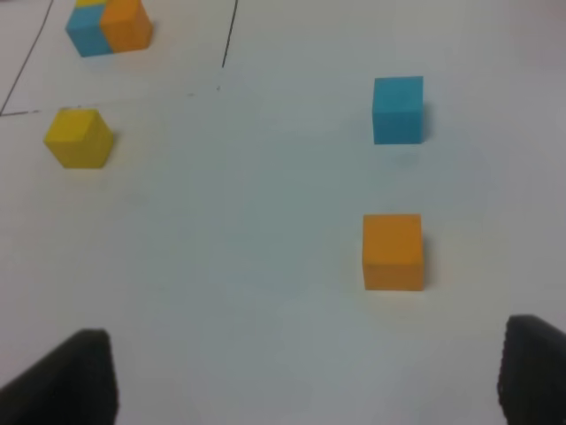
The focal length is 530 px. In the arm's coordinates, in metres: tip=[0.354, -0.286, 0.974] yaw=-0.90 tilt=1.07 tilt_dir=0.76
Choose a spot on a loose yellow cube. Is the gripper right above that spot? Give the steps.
Loose yellow cube: pixel (79, 137)
Where the gripper would land: below the picture
Error right in the picture ≈ -0.220 m
Error up in the picture ≈ 0.307 m
Picture right, in the arm's axes = (cos(yaw), sin(yaw)) = (cos(-0.90), sin(-0.90)) = (0.622, -0.783)
Picture up, in the arm's axes = (-sin(yaw), cos(yaw)) = (0.783, 0.622)
Move = error right × picture right + error up × picture up = -0.220 × (0.622, -0.783) + 0.307 × (0.783, 0.622) = (0.104, 0.363) m
New position = tip + move = (0.354, -0.286) + (0.104, 0.363) = (0.458, 0.077) m
Length of the move = √(0.104² + 0.363²) = 0.378 m
Lined up (within 0.02 m)? 0.378 ≥ 0.02, so no
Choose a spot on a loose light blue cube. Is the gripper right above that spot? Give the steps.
Loose light blue cube: pixel (398, 109)
Where the gripper would land: below the picture
Error right in the picture ≈ 0.063 m
Error up in the picture ≈ 0.286 m
Picture right, in the arm's axes = (cos(yaw), sin(yaw)) = (cos(-0.90), sin(-0.90)) = (0.622, -0.783)
Picture up, in the arm's axes = (-sin(yaw), cos(yaw)) = (0.783, 0.622)
Move = error right × picture right + error up × picture up = 0.063 × (0.622, -0.783) + 0.286 × (0.783, 0.622) = (0.263, 0.129) m
New position = tip + move = (0.354, -0.286) + (0.263, 0.129) = (0.617, -0.157) m
Length of the move = √(0.263² + 0.129²) = 0.293 m
Lined up (within 0.02 m)? 0.293 ≥ 0.02, so no
